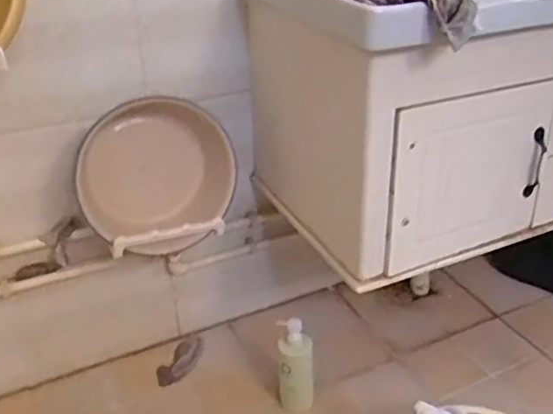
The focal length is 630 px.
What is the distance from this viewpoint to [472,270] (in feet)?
5.562

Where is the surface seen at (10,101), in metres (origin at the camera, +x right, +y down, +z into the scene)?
(-0.465, -0.187, 1.126)

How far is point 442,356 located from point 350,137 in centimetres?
70.3

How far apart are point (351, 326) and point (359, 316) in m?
0.034

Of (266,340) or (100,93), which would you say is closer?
(100,93)

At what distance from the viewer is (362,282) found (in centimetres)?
107.1

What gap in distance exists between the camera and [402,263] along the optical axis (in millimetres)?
1074

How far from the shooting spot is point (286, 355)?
4.072 ft

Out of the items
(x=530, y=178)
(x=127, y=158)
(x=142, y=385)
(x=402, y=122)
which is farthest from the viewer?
(x=142, y=385)

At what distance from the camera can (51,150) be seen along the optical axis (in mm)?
1190

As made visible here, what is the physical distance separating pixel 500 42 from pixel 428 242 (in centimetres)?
34.6

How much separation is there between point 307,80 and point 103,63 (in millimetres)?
383

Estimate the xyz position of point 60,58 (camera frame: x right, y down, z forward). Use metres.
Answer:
(-0.382, -0.265, 1.133)

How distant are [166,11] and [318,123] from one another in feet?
1.210

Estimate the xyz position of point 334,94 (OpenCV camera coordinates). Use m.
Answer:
(0.094, -0.180, 0.998)

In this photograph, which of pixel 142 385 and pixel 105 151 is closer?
pixel 105 151

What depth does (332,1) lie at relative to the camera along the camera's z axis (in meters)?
0.886

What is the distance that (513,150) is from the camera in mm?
1106

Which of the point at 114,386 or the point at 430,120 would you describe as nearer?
the point at 430,120

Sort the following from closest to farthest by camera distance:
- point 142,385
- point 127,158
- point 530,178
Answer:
point 530,178 < point 127,158 < point 142,385

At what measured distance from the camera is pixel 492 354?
142.8cm

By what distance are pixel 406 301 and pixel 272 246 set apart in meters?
0.386

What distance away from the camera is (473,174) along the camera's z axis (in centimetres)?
109.3
